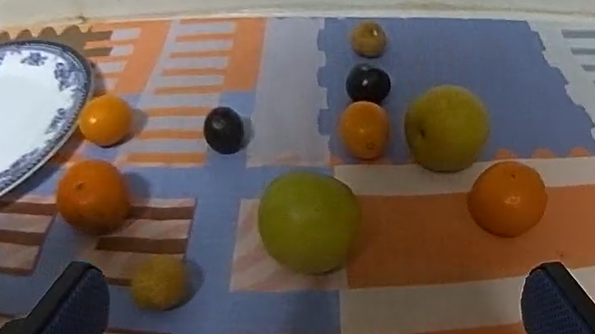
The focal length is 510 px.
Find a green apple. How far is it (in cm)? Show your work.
Position in the image: (309, 222)
Edge pixels: (302, 274), (315, 171)
Apparent span = sqrt((315 - 302)^2 + (274 - 171)^2) = 104 px
Real span ≈ 4.8 cm
Distance from the camera = focal length * real span / apparent span = 510 * 4.8 / 104 = 23.5 cm
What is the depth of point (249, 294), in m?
0.230
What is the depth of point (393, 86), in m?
0.363
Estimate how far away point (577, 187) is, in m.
0.278
